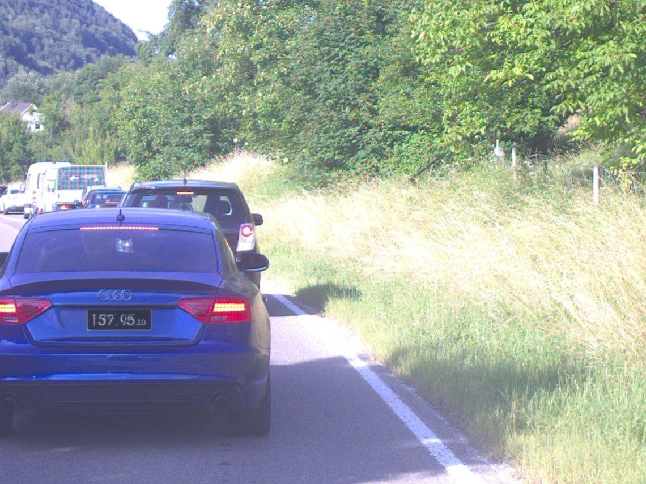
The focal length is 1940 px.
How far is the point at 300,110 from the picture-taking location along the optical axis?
204 feet

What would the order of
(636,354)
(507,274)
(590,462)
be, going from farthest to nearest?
(507,274)
(636,354)
(590,462)

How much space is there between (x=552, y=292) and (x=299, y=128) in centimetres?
4512

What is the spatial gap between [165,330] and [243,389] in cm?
55

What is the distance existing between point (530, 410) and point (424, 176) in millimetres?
33546

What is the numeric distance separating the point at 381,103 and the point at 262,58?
1206 centimetres

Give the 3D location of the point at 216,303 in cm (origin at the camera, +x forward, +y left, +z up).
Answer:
(1082, 59, -34)

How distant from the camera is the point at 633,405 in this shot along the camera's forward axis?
11886mm

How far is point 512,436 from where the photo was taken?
11.6 m

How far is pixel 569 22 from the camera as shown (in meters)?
28.8

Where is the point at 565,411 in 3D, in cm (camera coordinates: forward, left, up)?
(1216, -152, -105)

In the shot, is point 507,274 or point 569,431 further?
point 507,274

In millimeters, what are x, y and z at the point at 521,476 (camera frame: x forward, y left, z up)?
(10620, -1082, -1269)

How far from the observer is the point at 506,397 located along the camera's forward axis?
13447mm

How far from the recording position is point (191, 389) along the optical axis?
421 inches

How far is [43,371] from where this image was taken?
10673mm

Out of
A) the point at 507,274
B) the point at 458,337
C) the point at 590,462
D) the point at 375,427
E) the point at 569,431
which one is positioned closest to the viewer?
the point at 590,462

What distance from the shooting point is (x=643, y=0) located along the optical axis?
27.1 metres

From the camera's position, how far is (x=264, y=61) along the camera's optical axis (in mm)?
64013

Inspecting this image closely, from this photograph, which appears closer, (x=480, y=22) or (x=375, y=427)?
(x=375, y=427)

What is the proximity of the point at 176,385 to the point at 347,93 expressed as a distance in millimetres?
43821

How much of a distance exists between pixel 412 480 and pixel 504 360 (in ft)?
18.2
